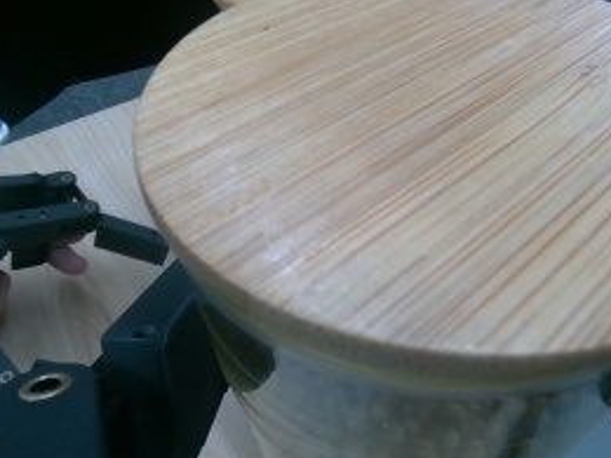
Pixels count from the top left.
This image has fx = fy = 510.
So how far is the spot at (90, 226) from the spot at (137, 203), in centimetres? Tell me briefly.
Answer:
Best guess: 10.4cm.
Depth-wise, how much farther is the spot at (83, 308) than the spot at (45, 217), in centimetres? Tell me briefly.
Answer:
Just about 5.6cm.
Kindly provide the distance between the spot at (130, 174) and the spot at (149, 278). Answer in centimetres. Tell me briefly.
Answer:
I get 11.0cm.
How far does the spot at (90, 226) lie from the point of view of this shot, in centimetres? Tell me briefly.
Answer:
About 29.9cm from the camera.
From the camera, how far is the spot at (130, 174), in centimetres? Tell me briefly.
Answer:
I'd estimate 42.4cm.
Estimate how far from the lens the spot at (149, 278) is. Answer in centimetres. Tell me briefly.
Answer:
Approximately 35.2cm.
